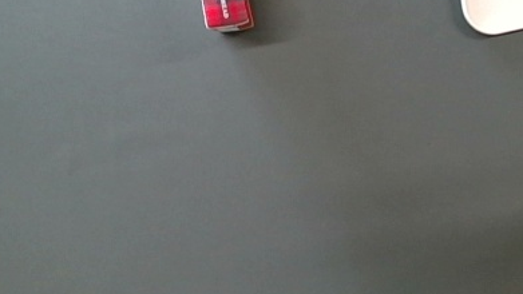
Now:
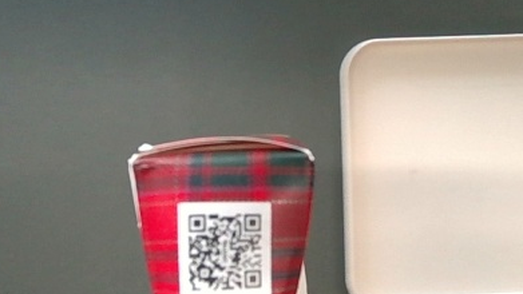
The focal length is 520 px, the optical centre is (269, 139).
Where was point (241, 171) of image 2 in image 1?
out of view
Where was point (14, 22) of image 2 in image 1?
out of view
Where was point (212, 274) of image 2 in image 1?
moved
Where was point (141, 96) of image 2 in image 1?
out of view
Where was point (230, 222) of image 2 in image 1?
out of view
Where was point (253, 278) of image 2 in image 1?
moved
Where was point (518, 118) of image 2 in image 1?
out of view
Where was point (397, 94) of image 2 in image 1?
out of view
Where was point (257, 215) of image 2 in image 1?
out of view
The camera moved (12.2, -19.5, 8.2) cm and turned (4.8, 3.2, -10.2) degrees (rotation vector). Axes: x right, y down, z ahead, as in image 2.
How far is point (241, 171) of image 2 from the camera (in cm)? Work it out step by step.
Match in image 1: out of view, so can't triangulate
Estimated depth ≈ 11.5 cm
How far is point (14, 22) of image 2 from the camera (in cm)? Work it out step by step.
Match in image 1: out of view, so can't triangulate
Estimated depth ≈ 49.8 cm
